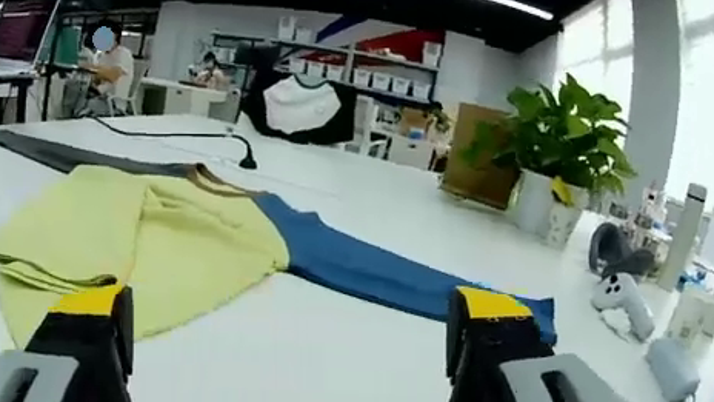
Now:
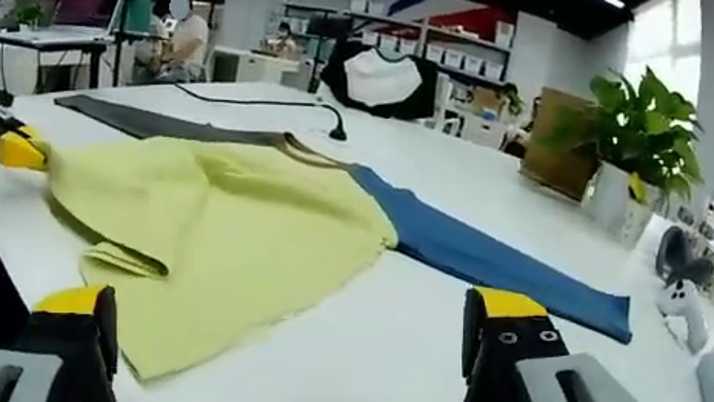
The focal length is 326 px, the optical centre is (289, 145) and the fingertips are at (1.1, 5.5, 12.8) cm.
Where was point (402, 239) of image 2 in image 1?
[294, 261]
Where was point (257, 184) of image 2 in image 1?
[167, 213]
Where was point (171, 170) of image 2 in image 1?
[93, 202]
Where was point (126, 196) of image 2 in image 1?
[51, 227]
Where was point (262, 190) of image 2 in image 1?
[170, 219]
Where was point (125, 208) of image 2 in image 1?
[49, 238]
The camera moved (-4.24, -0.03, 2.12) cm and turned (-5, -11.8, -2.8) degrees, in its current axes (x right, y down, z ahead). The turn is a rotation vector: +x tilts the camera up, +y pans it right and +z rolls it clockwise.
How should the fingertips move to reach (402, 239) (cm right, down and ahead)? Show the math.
Same point in image 1: (294, 261)
Lens distortion: too large to triangulate
Depth by eye ≈ 29.6 cm
Right of the camera ≈ 11.0 cm
Down from the camera ≈ 9.2 cm
Offset = (right, down, depth) − fingertips = (11.0, 9.2, 29.6) − (1.1, 5.5, 12.8) = (9.9, 3.7, 16.8) cm
If I closed now, would that point be between the fingertips? no
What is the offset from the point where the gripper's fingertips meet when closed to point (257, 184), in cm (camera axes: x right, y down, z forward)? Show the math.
Same point in image 1: (167, 213)
Lens distortion: too large to triangulate
Depth by eye ≈ 34.5 cm
Right of the camera = (x − centre x) × depth / focal length = (257 − 289) × 34.5 / 326 = -3.4 cm
Down from the camera = (y − centre y) × depth / focal length = (184 − 145) × 34.5 / 326 = 4.1 cm
Offset = (right, down, depth) − fingertips = (-3.4, 4.1, 34.5) − (1.1, 5.5, 12.8) = (-4.5, -1.4, 21.7) cm
If I closed now, would that point be between the fingertips? no
